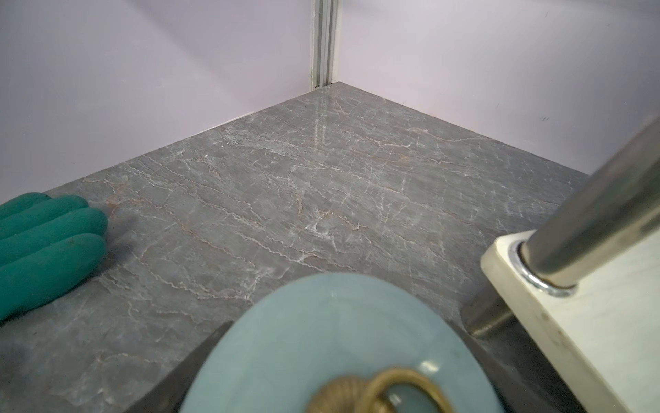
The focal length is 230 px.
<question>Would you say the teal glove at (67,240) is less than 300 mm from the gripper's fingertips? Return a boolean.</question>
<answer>True</answer>
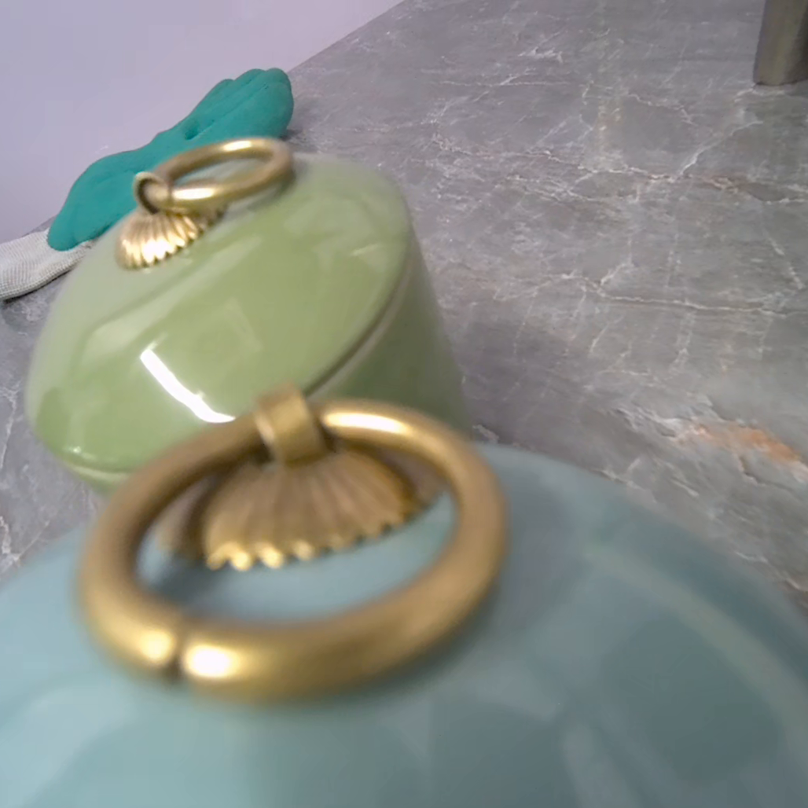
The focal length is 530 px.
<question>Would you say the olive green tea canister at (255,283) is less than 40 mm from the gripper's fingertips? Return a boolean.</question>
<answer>False</answer>
